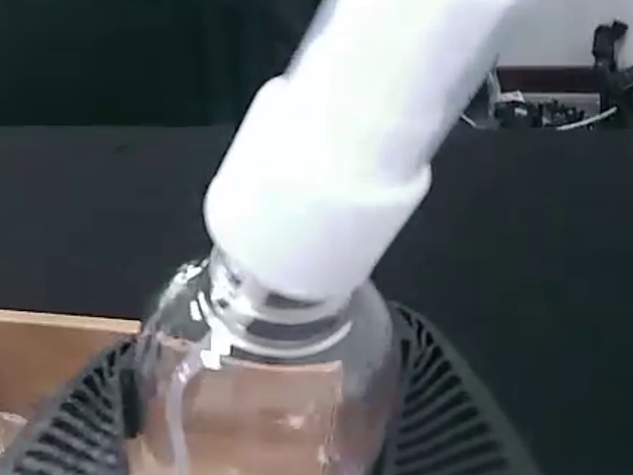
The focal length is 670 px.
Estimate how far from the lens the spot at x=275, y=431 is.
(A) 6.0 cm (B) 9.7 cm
B
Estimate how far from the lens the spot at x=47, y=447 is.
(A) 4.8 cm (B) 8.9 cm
B
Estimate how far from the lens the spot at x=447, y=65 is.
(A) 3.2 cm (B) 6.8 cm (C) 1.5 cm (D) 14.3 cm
B
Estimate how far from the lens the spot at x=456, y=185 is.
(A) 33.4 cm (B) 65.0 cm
A
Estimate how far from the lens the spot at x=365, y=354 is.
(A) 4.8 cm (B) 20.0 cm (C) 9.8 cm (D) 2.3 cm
C
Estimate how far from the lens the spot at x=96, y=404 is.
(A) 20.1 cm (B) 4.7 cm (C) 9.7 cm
C
